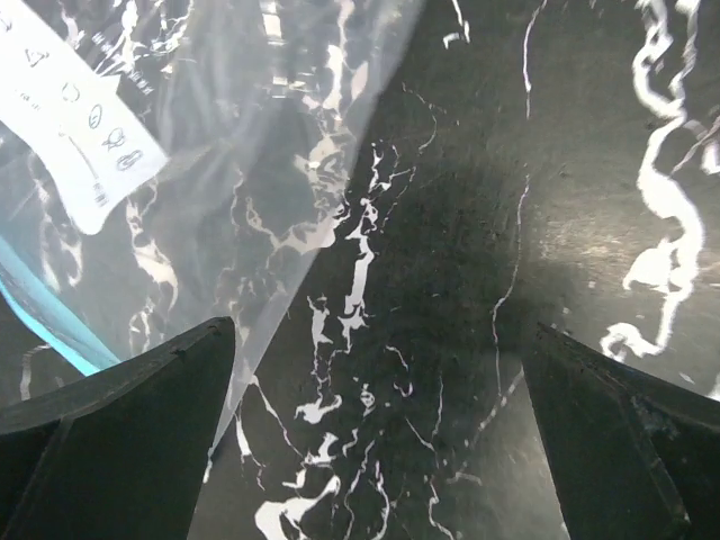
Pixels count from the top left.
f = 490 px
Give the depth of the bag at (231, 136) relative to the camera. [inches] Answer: 8.7 in.
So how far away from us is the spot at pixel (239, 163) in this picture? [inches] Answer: About 8.7 in from the camera.
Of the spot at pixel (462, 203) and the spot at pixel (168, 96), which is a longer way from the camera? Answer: I'd go with the spot at pixel (168, 96).
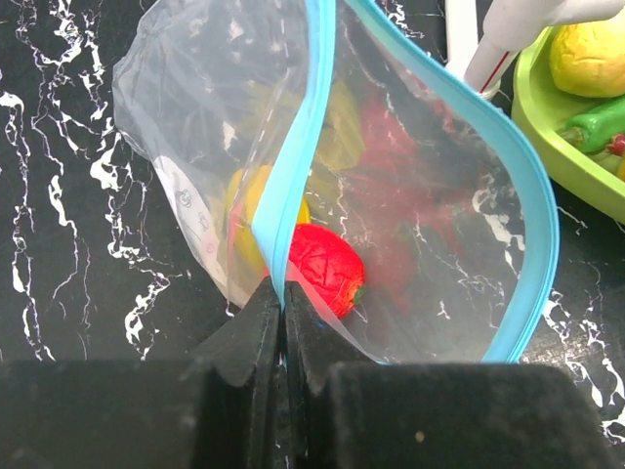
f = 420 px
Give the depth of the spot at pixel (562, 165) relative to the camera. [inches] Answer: 12.0 in.
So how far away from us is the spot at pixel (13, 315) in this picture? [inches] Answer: About 14.7 in from the camera.
